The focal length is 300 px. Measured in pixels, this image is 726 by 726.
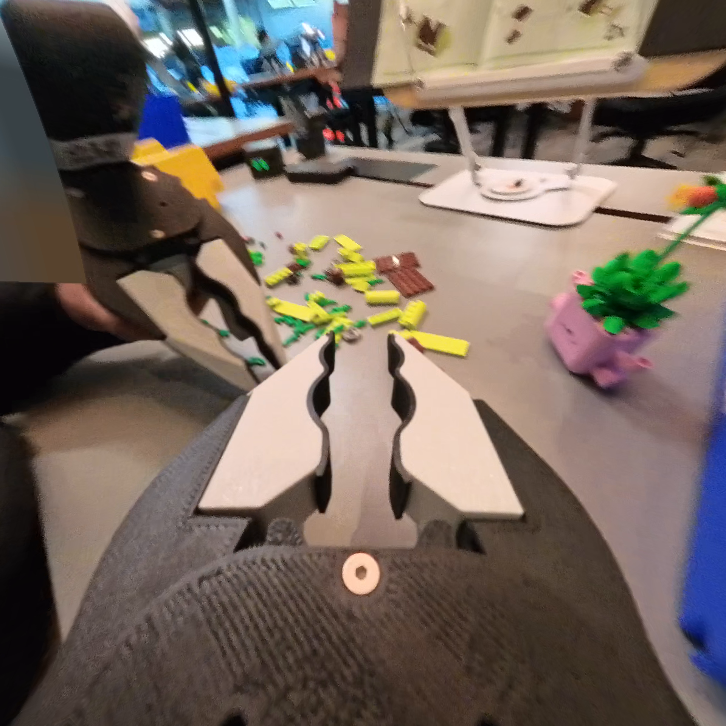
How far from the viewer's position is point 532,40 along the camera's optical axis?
0.287 m

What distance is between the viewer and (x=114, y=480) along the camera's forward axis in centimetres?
20.6

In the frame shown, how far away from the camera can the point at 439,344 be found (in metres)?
0.250

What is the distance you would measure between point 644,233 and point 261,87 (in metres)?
3.189

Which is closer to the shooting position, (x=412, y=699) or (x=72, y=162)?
(x=412, y=699)

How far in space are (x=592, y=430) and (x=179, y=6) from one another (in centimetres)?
708.6

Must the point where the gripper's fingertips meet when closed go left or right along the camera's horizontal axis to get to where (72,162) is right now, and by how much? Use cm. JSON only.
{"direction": "left", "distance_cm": 15.5}

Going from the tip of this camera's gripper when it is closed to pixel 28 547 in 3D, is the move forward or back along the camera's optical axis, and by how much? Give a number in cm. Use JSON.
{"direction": "forward", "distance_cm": 2.7}

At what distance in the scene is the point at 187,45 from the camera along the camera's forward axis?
351.6 cm

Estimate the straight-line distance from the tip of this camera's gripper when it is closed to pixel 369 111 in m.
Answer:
2.686

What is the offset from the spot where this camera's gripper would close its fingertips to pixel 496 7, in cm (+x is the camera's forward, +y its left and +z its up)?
(14.3, -13.0, 33.1)

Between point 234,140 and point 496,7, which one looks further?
point 234,140

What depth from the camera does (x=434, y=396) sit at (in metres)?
0.094

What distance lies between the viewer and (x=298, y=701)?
0.038 metres

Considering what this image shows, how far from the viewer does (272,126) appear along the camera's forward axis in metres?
0.847

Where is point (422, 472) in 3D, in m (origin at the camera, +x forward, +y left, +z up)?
(0.071, -0.014, -0.025)

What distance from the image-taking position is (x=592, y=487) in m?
0.164

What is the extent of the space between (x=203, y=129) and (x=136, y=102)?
114.6 cm

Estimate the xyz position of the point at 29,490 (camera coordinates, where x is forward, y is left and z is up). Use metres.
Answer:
(0.205, 0.225, -0.086)

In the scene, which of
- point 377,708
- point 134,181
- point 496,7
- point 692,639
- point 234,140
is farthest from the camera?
point 234,140

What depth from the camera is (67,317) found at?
24.0 centimetres

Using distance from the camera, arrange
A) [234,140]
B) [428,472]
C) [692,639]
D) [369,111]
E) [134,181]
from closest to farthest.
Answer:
[428,472] → [692,639] → [134,181] → [234,140] → [369,111]

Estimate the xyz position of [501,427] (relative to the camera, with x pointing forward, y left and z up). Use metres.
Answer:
(0.083, -0.038, -0.018)

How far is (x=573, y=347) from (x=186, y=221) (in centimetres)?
26.3

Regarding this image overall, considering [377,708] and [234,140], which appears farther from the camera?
[234,140]

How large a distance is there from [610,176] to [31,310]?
686mm

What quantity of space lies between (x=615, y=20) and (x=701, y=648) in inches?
16.82
